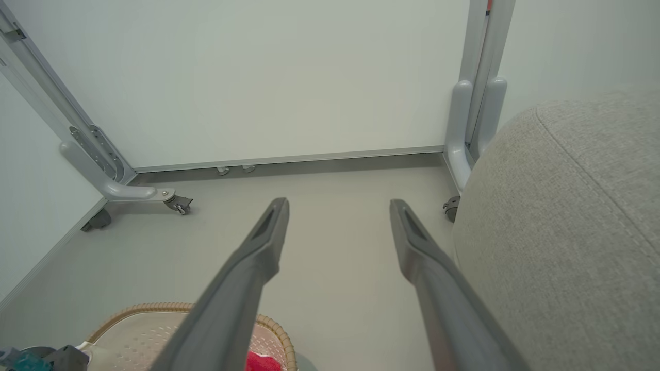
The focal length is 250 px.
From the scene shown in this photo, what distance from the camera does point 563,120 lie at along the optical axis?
0.212 metres

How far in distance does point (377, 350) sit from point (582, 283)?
31.9 centimetres

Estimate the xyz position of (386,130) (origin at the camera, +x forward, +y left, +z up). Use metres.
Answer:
(0.611, -0.139, 0.131)

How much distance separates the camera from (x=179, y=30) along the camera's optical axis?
0.509 m

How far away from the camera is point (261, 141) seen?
2.202 feet

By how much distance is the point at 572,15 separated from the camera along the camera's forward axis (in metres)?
0.419

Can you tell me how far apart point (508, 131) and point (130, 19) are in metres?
0.705

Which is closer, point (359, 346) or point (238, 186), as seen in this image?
point (359, 346)

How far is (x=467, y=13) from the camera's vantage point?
44.3cm

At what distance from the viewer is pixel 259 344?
0.339 meters

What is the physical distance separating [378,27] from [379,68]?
0.245 feet

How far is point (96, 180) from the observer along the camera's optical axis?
644 mm

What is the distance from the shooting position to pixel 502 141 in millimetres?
265

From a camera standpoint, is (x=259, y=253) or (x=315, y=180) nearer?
(x=259, y=253)

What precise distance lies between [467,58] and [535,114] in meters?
0.317

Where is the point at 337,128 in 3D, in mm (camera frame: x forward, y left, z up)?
(620, -21, 139)

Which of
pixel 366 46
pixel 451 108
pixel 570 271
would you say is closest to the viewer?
pixel 570 271
